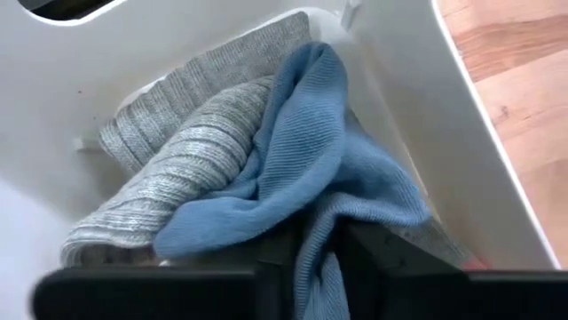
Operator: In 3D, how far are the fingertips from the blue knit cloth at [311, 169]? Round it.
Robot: 3 centimetres
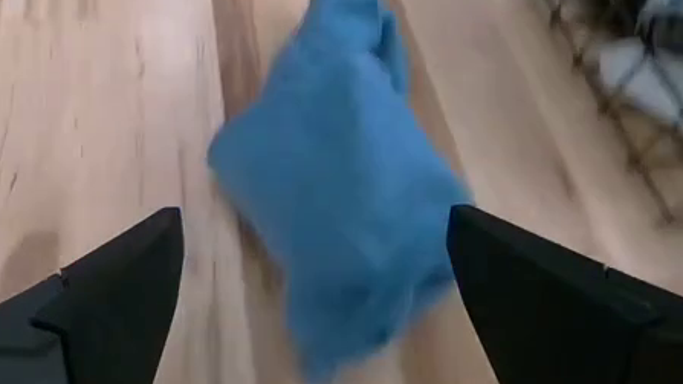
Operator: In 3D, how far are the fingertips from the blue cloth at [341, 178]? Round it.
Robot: 3 centimetres
